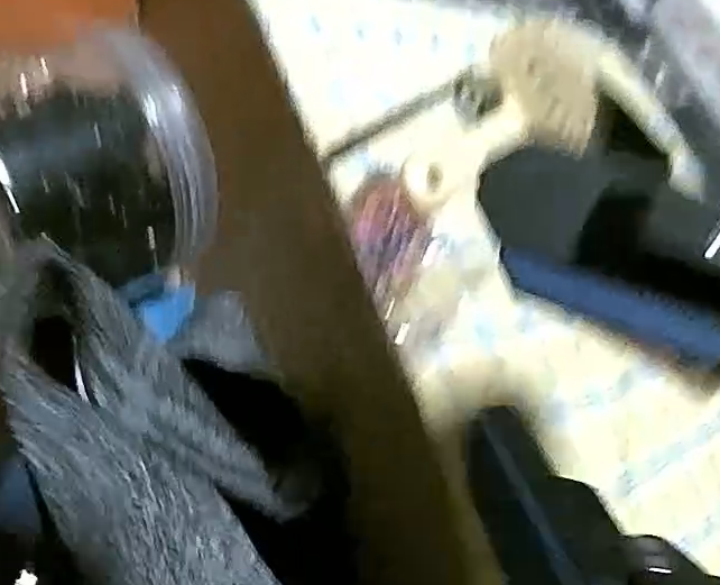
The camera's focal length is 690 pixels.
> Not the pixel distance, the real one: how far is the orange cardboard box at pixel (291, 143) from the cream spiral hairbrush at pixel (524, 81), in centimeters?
Close to 22.3 centimeters.
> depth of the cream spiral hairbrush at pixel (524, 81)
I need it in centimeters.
The depth is 36.3 centimeters.
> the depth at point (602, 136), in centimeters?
That's 40.4 centimeters.
